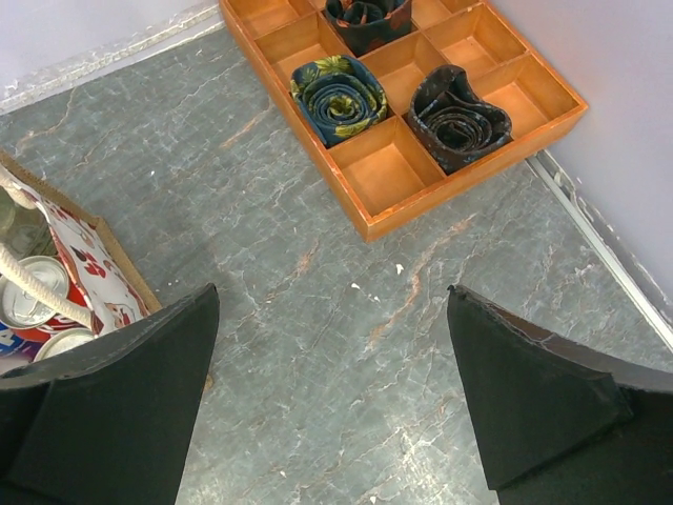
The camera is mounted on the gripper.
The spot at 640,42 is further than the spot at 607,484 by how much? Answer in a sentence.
Behind the spot at 607,484, at a greater camera distance, sits the spot at 640,42, by 27.9 cm.
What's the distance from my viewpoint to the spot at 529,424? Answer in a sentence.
The z-distance from the camera to the spot at 529,424 is 8.3 cm.
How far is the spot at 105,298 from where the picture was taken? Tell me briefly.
The spot at 105,298 is at a depth of 28.4 cm.
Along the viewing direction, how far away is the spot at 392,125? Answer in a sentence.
The range from the camera to the spot at 392,125 is 42.1 cm.
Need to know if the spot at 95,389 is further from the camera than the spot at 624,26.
no
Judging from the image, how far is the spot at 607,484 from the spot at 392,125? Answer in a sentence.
As the crow flies, the spot at 607,484 to the spot at 392,125 is 39.6 cm.
